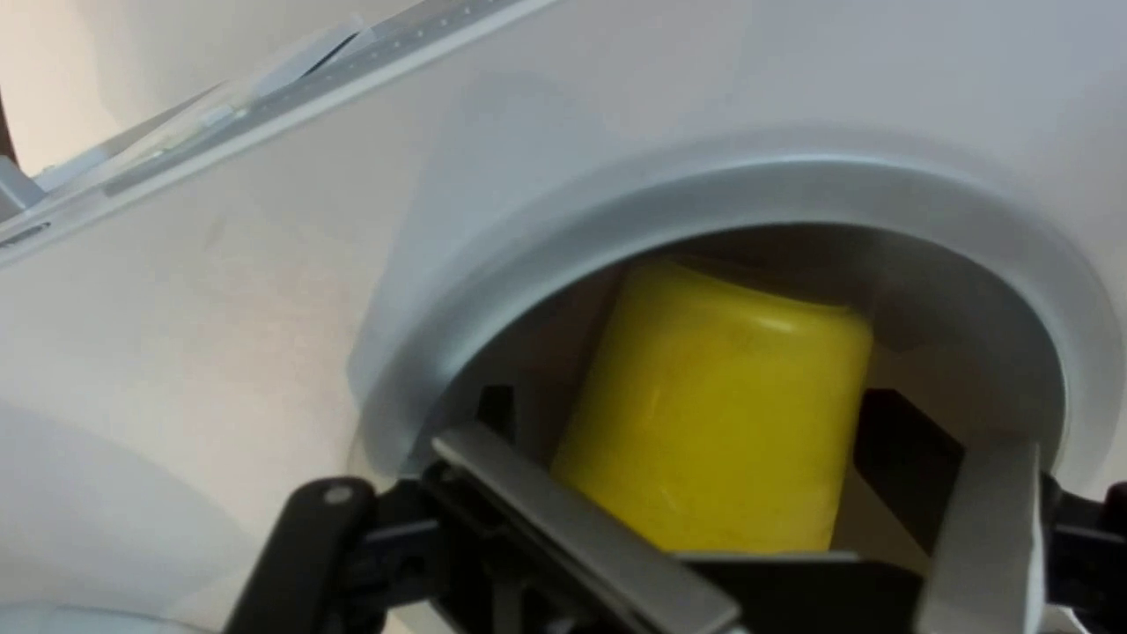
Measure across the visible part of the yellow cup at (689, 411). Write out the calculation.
Real span ≈ 6.0 cm
Opposite edges: (584, 384), (851, 453)
Apparent span = √((851 - 584)² + (453 - 384)²) = 276 px
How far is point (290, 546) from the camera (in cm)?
8.9
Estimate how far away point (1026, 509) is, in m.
0.102
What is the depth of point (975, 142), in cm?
9.9
